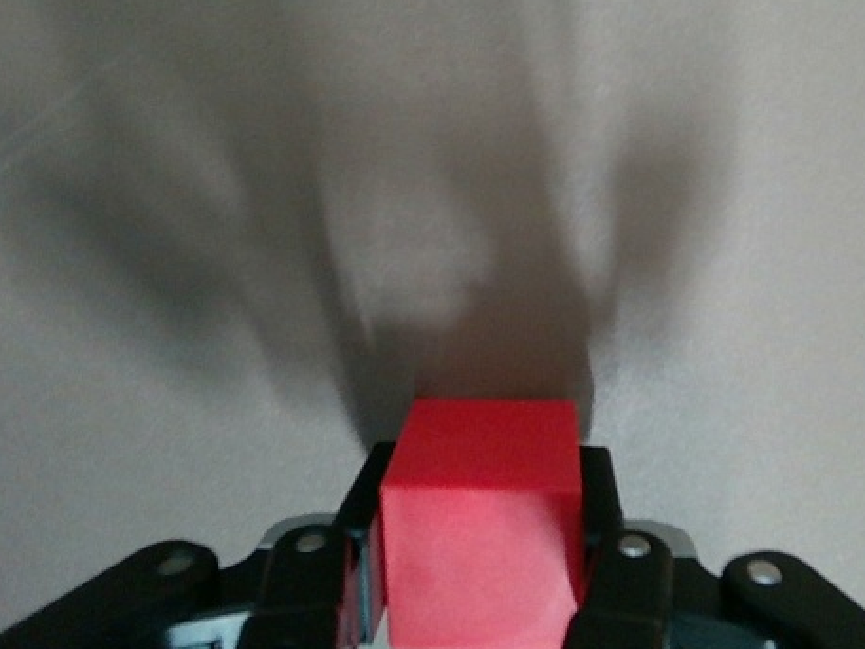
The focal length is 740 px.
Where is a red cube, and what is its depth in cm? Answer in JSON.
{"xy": [480, 488], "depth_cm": 12.5}
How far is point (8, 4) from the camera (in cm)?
12.8
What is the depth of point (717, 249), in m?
0.15
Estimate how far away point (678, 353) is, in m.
0.16
